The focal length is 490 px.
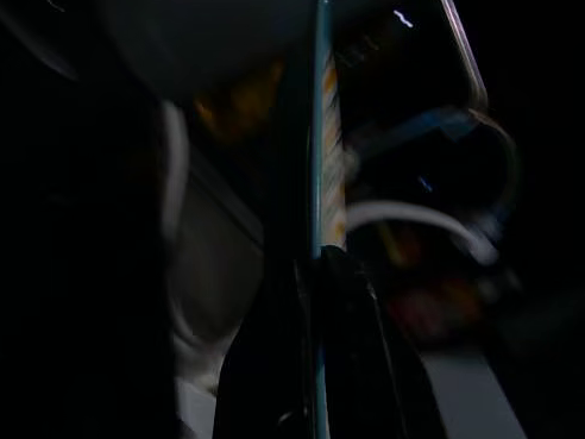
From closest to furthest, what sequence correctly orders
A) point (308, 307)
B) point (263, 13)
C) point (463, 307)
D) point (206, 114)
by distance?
point (308, 307), point (263, 13), point (206, 114), point (463, 307)

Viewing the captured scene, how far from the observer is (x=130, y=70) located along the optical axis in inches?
13.81

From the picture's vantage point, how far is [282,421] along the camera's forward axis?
63 millimetres

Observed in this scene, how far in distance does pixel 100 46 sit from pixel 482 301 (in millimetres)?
716

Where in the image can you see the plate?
(324, 143)

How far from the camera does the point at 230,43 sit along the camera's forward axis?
1.158 ft

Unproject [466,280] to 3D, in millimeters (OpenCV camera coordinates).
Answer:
(290, 101, 830)

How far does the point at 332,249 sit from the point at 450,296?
30.57 inches

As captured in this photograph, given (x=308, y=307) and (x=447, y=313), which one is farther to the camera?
(x=447, y=313)

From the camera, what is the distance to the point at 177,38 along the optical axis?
340mm

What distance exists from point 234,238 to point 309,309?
0.49 metres

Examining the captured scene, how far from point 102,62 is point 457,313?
0.69 meters

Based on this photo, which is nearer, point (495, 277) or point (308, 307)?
point (308, 307)

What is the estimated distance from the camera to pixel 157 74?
0.36 meters

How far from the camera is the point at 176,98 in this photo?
0.40 m

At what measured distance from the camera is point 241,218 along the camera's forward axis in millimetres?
570

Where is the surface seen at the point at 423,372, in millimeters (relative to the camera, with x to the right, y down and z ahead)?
(20, 23, 76)

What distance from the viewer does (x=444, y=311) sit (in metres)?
0.82
